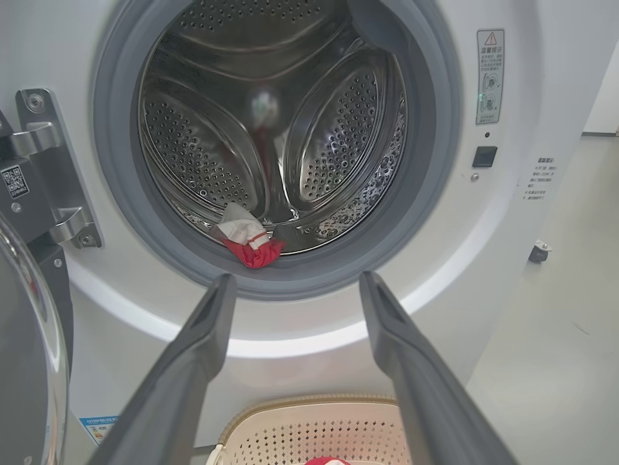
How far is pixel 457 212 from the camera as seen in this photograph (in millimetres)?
342

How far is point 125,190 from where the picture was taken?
0.275 metres

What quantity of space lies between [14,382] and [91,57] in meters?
0.225

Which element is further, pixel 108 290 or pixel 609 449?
pixel 609 449

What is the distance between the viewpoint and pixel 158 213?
11.74 inches

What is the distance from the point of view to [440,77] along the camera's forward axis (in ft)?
0.906

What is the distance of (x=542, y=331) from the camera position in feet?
2.846

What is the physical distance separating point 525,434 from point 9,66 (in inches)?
34.84

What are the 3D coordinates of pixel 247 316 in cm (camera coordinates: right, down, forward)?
(-7.5, 10.1, 37.2)

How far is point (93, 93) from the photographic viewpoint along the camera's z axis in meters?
0.230

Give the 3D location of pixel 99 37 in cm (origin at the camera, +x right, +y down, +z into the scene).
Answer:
(-14.7, -13.8, 21.3)

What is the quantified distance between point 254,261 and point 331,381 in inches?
8.51

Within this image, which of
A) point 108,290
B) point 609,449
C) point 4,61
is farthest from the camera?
point 609,449

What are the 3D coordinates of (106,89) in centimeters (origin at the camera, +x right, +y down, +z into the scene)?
(-15.3, -10.8, 23.0)

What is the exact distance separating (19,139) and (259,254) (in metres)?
0.232

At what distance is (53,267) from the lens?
23.8cm

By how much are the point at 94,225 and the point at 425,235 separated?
0.334 m

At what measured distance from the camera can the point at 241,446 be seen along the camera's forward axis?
1.451 ft

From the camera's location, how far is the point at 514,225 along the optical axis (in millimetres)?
345

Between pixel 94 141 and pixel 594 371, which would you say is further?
pixel 594 371

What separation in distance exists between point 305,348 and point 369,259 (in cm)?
14.4

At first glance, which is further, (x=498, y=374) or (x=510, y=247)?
(x=498, y=374)

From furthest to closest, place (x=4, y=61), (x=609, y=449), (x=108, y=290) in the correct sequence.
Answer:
(x=609, y=449) > (x=108, y=290) > (x=4, y=61)
